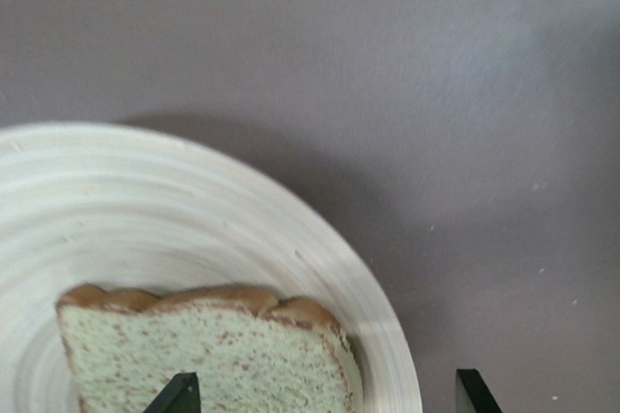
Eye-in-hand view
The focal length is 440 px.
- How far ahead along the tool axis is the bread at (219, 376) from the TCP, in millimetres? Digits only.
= 44
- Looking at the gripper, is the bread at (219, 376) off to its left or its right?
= left
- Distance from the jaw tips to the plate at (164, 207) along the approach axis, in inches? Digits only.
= 1.8
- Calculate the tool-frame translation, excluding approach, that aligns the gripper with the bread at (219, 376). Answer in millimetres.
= left by 55, then down by 21
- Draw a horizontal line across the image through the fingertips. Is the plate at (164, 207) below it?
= no
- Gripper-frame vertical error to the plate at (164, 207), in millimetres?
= up by 61
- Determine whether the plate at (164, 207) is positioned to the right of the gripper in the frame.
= no
